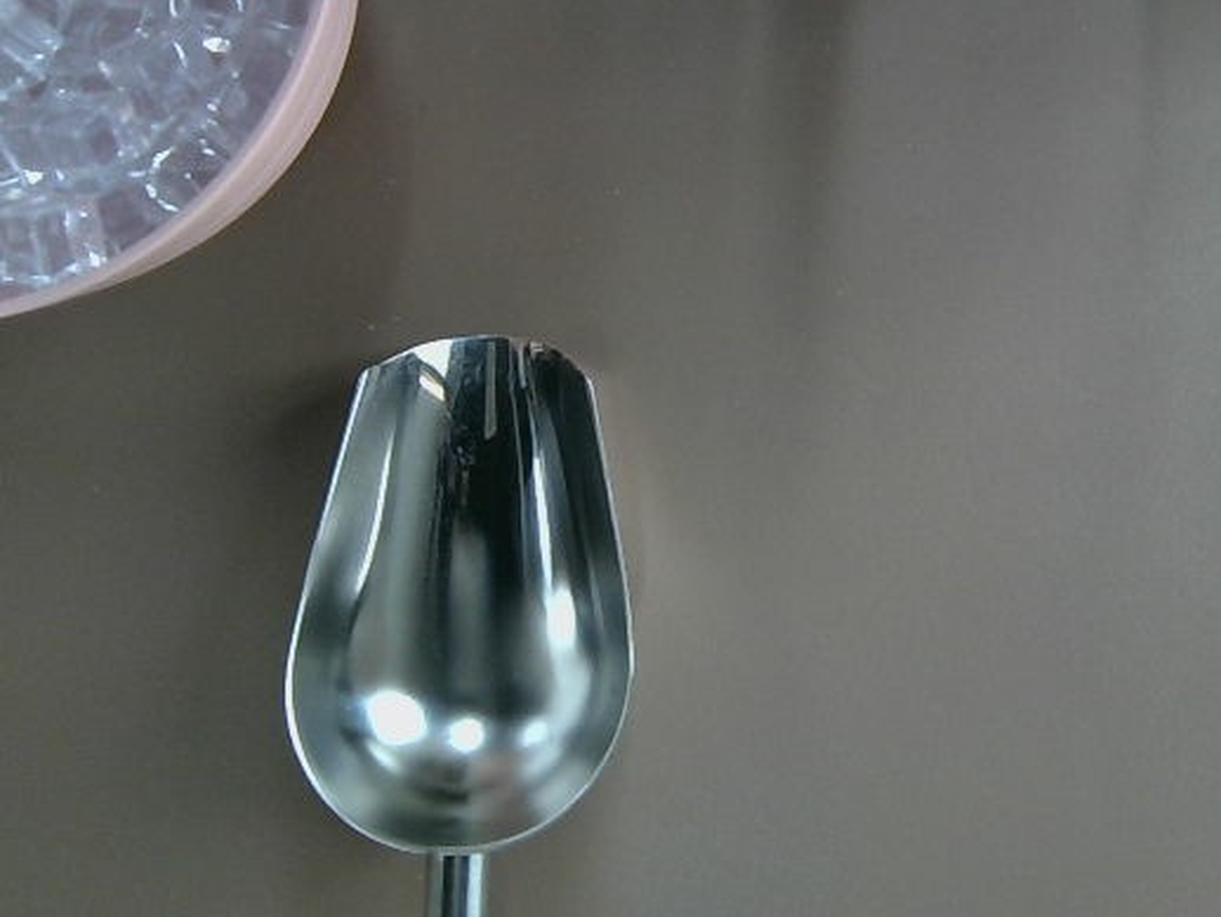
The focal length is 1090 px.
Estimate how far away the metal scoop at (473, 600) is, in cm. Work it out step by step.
Physical size ≈ 14.6 cm
Endpoints: (423, 851), (524, 345)
Size in pixels = √((524 - 423)² + (851 - 345)²) = 516 px
Distance from the camera = focal length · physical size / size in pixels = 1090 · 14.6 / 516 = 30.8 cm
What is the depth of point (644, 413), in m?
0.349
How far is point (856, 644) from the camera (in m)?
0.351
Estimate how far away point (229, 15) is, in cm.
29.1
